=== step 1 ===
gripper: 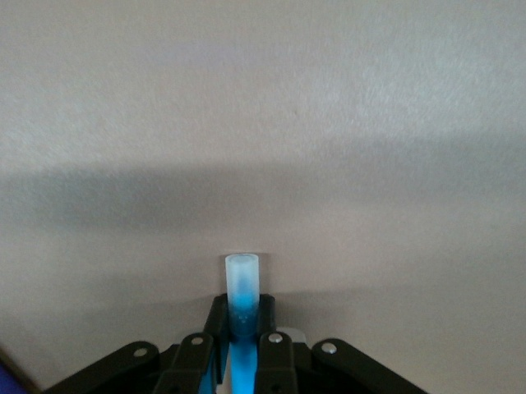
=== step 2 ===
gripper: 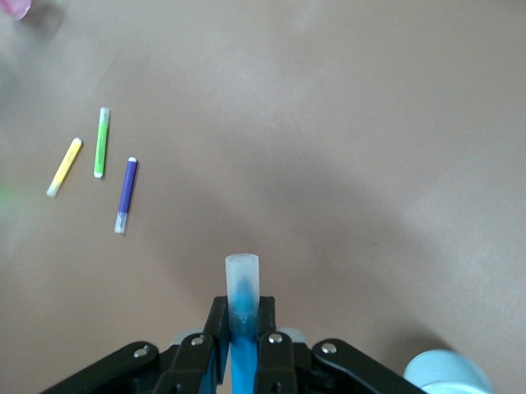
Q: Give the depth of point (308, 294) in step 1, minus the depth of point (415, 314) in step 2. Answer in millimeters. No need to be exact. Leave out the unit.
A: -197
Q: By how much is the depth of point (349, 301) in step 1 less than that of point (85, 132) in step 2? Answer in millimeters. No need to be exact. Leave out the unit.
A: 470
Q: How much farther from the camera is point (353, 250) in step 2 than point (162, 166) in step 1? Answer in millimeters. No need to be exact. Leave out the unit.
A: 242
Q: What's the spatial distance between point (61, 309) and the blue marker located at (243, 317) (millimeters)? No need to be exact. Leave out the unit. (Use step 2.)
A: 608
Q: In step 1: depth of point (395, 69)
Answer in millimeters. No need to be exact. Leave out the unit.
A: 142
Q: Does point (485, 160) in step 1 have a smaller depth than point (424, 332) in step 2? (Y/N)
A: Y
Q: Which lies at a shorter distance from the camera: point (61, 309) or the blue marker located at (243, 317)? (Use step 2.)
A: blue marker located at (243, 317)
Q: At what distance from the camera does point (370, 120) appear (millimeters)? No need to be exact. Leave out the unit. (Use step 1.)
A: 145
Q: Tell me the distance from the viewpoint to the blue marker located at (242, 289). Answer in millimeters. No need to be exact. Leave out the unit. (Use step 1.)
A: 142
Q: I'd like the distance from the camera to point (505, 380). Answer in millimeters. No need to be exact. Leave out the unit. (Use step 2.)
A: 314
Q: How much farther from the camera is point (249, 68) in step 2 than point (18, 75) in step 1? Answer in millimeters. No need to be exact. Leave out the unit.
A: 342
